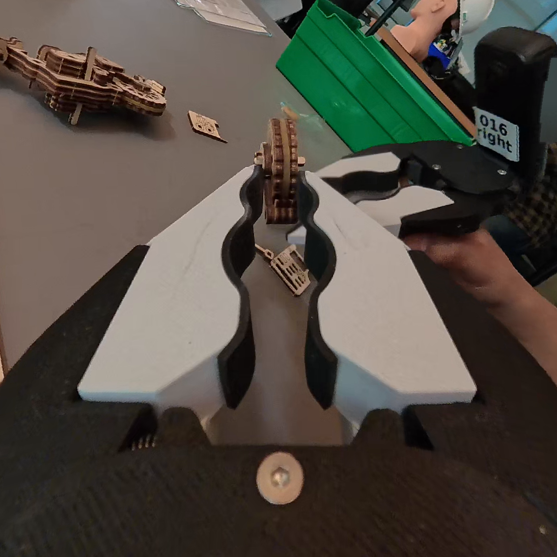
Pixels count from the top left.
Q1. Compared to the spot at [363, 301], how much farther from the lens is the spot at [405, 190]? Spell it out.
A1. one hundred fifty-eight millimetres

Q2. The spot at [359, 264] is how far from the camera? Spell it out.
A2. ninety-one millimetres

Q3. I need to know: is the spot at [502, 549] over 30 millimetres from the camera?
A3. yes

